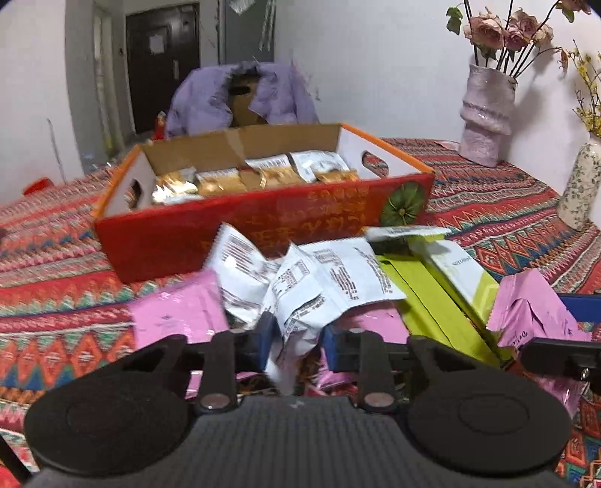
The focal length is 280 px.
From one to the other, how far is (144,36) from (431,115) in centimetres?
442.5

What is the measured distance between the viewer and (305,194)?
224mm

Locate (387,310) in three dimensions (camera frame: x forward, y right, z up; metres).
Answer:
(0.180, 0.060, -0.041)

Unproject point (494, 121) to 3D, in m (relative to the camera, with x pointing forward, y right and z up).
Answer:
(0.459, 0.434, 0.286)

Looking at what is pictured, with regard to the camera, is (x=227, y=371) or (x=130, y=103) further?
(x=130, y=103)

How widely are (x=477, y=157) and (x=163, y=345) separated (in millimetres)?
694

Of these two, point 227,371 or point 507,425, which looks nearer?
point 507,425

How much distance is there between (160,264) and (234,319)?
0.086m

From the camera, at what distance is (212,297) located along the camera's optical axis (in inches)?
7.22

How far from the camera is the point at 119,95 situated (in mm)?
2970

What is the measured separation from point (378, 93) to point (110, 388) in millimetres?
1316

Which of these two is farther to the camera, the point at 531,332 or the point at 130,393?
the point at 531,332

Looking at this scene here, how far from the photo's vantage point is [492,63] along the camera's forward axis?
40.2 centimetres

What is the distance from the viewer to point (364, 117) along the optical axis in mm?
1220

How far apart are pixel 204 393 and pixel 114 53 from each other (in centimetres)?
444.9

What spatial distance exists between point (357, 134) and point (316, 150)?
0.256ft

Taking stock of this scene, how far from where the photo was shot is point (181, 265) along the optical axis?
0.228m

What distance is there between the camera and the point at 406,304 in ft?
0.605

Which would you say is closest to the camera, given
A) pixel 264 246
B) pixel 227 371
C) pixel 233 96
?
pixel 227 371

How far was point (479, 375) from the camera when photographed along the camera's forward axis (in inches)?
2.36

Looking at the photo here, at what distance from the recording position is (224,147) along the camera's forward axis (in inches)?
15.38

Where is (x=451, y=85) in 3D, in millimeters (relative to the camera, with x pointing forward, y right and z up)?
(683, 489, 528)

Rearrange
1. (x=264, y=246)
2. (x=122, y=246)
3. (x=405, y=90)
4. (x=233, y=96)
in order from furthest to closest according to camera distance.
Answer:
(x=233, y=96) > (x=405, y=90) > (x=264, y=246) > (x=122, y=246)
